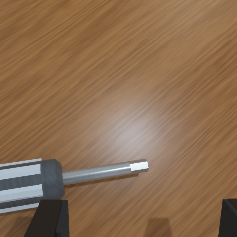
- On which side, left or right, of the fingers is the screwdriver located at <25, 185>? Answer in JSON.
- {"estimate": "left"}
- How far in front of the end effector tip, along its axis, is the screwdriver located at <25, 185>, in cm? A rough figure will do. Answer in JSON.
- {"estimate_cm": 3}
